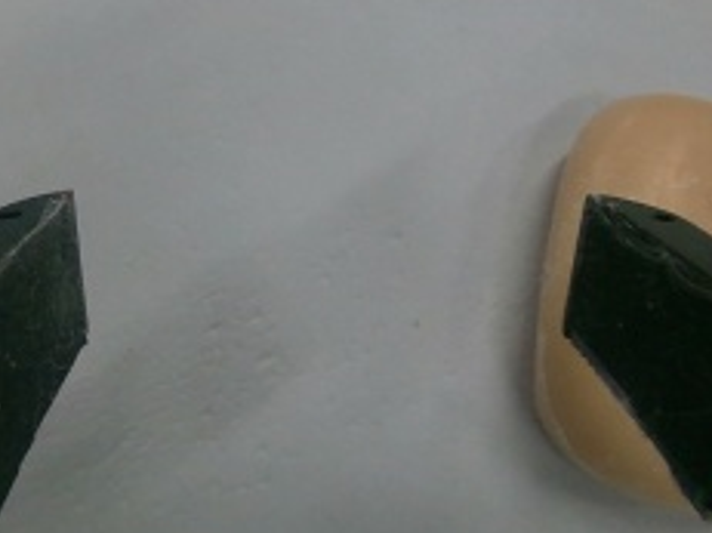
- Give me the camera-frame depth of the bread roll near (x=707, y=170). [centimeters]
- 14.9 centimeters
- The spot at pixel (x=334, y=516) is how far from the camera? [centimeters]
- 13.2 centimeters
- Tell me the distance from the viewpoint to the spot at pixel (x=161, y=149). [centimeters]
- 15.0 centimeters
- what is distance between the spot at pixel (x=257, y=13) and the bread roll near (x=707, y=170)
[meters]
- 0.110 meters
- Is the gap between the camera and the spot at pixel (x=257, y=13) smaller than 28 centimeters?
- Yes
